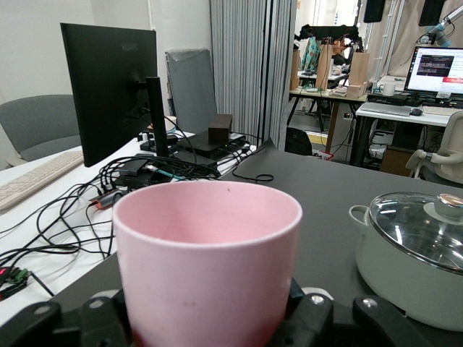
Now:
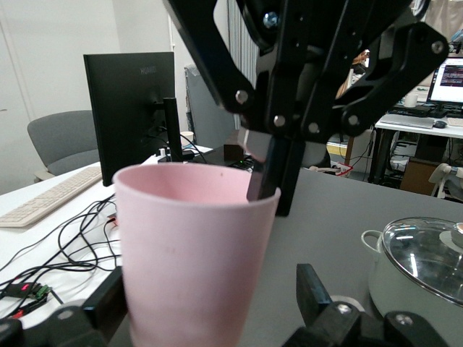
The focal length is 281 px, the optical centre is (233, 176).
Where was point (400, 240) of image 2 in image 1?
[385, 214]
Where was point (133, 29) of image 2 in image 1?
[110, 10]
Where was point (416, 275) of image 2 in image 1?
[402, 244]
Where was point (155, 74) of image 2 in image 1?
[138, 52]
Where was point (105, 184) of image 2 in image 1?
[86, 165]
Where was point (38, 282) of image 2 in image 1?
[16, 266]
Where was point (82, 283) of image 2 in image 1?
[65, 266]
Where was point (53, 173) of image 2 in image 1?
[26, 159]
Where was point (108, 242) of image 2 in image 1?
[91, 225]
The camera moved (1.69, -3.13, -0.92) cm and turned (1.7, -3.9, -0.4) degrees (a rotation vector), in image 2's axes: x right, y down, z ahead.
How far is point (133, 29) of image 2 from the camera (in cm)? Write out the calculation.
Same point in image 1: (110, 10)
Lens distortion: small
Corrected for the turn = (110, 10) rotated by (-1.7, 3.9, 0.4) degrees = (135, 24)
Disparity in y = 24 - 29 = -5 px, too small to triangulate
Estimated depth ≈ 221.5 cm
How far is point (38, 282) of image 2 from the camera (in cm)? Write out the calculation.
Same point in image 1: (16, 266)
Lens distortion: small
Corrected for the turn = (16, 266) rotated by (-1.7, 3.9, 0.4) degrees = (43, 269)
Disparity in y = 269 - 282 = -13 px
Pixels from centre = 269 - 176 = 93 px
Depth = (focal length × move down - pixels from centre × move ahead) / disparity = (281 × (-3.13) - 93 × (-0.92)) / (-13) = (-879.53 - (-85.56)) / (-13) = -793.97 / (-13) = 61.1 cm
